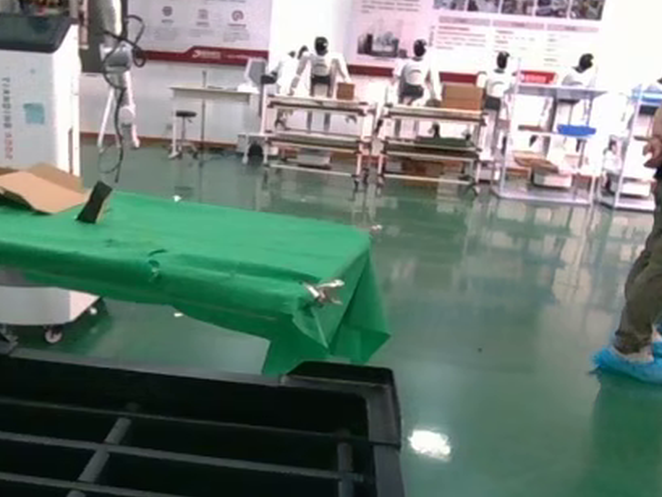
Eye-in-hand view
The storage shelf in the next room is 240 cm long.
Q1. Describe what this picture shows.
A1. A large indoor room with a shiny green floor, a cloth-covered table in front, a black slatted container at the bottom, several humanoid robots by the far wall and a person partly visible at the right.

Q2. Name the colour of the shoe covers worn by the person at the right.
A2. Blue

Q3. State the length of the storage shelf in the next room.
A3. 240 cm

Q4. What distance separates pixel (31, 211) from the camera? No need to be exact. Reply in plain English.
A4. 1.2 m from the camera.

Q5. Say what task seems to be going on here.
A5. No clear task can be seen, though the room appears to be set up for working with robots.

